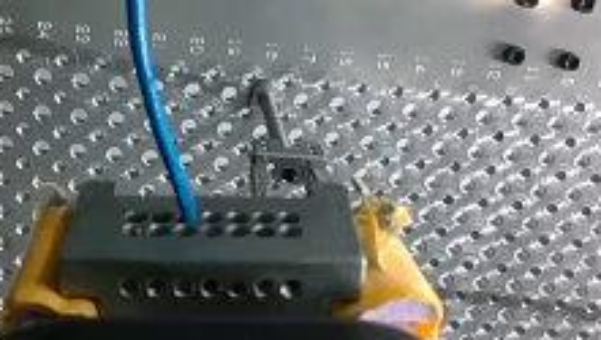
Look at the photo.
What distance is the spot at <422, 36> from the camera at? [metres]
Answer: 0.460 metres
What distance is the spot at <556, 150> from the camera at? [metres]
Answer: 0.490 metres
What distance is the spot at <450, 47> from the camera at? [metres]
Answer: 0.464 metres
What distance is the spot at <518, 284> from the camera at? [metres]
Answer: 0.519 metres
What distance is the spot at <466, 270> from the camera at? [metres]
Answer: 0.511 metres
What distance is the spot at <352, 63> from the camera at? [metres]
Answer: 0.461 metres
